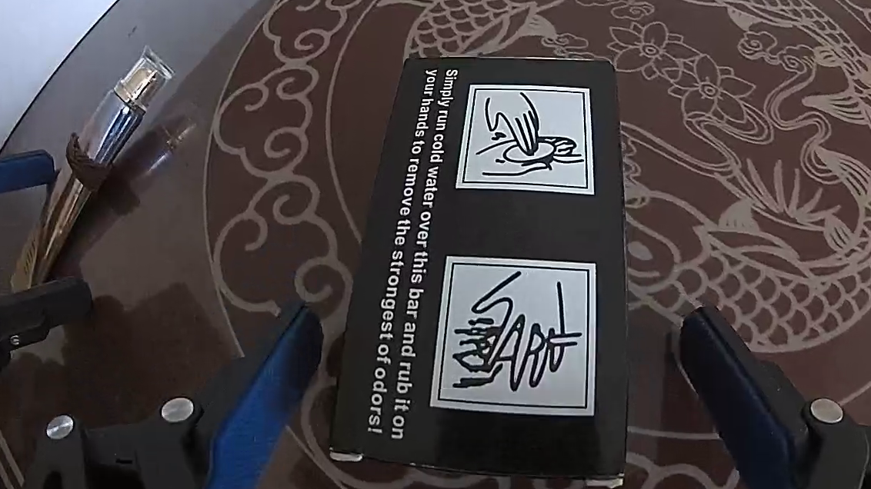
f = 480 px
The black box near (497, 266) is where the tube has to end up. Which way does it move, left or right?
Right.

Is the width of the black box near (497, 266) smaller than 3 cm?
No.

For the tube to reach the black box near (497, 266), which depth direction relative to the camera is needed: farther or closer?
Closer.

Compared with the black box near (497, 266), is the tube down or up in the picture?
Up.

